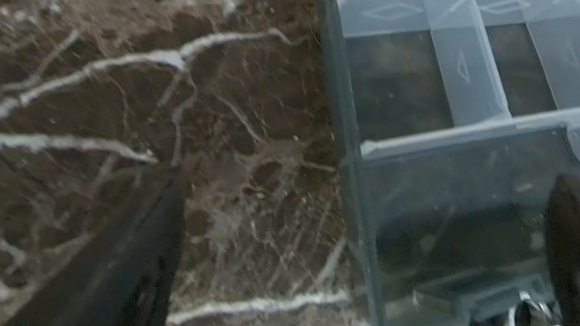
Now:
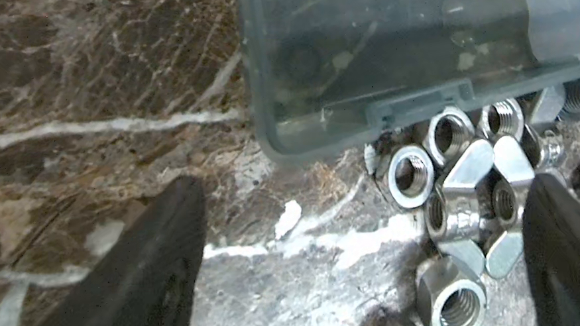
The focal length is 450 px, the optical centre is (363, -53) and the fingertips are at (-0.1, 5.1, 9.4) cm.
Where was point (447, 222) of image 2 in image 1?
out of view
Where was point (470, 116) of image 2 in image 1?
[546, 304]
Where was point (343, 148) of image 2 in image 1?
out of view
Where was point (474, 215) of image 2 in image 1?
out of view
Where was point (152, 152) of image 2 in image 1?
out of view
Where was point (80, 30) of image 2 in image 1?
[229, 221]
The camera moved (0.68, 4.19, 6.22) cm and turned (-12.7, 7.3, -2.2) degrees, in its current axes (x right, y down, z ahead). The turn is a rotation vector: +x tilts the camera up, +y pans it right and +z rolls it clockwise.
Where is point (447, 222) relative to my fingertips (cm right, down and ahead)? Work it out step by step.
Match in image 1: out of view, so can't triangulate
Estimated depth ≈ 17.8 cm
Right of the camera ≈ 3.4 cm
Down from the camera ≈ 10.2 cm
Offset = (right, down, depth) − fingertips = (3.4, 10.2, 17.8) − (-0.1, 5.1, 9.4) = (3.5, 5.1, 8.4) cm
Between the fingers? no
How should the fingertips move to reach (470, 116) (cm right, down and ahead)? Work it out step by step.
Match in image 1: (546, 304)
Lens distortion: small, but non-square pixels can throw off triangulation
Estimated depth ≈ 20.2 cm
Right of the camera ≈ 4.9 cm
Down from the camera ≈ 7.1 cm
Offset = (right, down, depth) − fingertips = (4.9, 7.1, 20.2) − (-0.1, 5.1, 9.4) = (5.0, 2.0, 10.8) cm
Between the fingers? no
